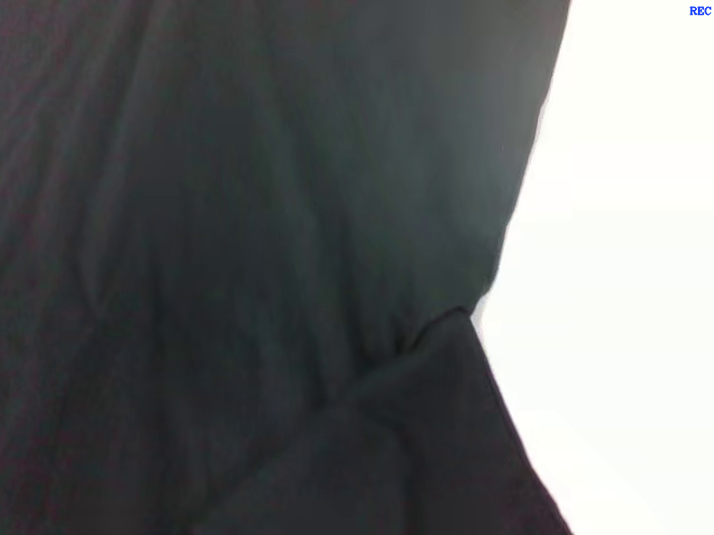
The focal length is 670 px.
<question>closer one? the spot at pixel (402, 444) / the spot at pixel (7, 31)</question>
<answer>the spot at pixel (402, 444)</answer>
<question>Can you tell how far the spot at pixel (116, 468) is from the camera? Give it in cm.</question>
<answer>roughly 25.3 cm</answer>
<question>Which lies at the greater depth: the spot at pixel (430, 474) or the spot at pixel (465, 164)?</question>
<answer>the spot at pixel (465, 164)</answer>
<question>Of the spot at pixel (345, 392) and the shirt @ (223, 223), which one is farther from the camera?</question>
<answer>the shirt @ (223, 223)</answer>
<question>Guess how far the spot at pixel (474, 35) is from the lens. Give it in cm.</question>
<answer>roughly 29.4 cm</answer>
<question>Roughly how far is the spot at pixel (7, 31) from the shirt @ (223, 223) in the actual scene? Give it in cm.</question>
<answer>roughly 20.5 cm</answer>
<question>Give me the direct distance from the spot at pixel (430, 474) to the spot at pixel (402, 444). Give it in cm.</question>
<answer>roughly 1.4 cm</answer>
